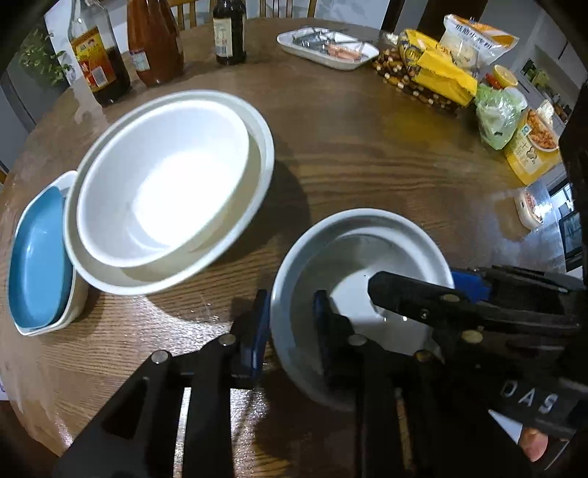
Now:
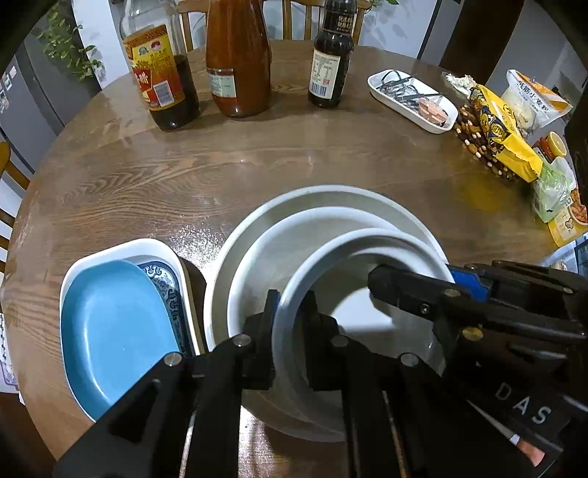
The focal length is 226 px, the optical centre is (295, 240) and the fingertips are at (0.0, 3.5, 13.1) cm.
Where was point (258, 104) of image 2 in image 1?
[171, 71]
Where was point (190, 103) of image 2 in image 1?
[121, 81]
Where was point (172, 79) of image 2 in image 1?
[105, 64]
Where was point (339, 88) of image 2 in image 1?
[239, 45]
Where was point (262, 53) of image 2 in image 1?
[170, 32]
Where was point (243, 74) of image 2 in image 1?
[152, 50]
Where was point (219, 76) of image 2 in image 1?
[136, 55]
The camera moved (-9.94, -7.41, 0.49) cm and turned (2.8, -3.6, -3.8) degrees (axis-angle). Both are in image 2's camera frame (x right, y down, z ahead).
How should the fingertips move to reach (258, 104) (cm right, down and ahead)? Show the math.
In image 1: (171, 71)
Lens distortion: too large to triangulate
Depth by eye ≈ 22.6 cm
Right of the camera ≈ -4.2 cm
Down from the camera ≈ -15.9 cm
From the fingertips = (right, down, depth) − fingertips = (-4.2, -15.9, 22.6) − (0.0, 3.5, 13.1) = (-4.2, -19.4, 9.5) cm
Would the fingertips close on that exact spot? no
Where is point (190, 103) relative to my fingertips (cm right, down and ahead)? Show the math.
In image 1: (121, 81)
Lens distortion: too large to triangulate
Depth by eye ≈ 21.3 cm
Right of the camera ≈ -12.7 cm
Down from the camera ≈ -16.5 cm
From the fingertips = (right, down, depth) − fingertips = (-12.7, -16.5, 21.3) − (0.0, 3.5, 13.1) = (-12.7, -20.0, 8.2) cm
Would the fingertips close on that exact spot? no
